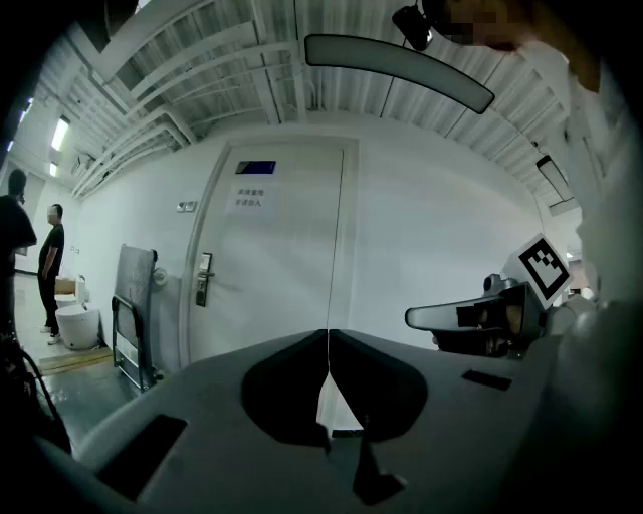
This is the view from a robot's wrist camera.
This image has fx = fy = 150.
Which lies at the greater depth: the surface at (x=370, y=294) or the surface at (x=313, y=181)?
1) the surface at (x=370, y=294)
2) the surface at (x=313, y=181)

2

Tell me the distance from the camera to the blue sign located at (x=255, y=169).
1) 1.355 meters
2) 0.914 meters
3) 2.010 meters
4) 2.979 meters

2

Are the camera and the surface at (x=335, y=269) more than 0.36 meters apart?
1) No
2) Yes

2

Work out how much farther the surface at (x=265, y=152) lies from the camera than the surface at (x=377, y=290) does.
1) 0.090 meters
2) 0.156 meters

2

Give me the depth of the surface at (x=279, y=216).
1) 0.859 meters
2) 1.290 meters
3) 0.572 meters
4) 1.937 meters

1

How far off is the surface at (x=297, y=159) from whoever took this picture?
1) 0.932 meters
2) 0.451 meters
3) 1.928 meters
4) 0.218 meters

1

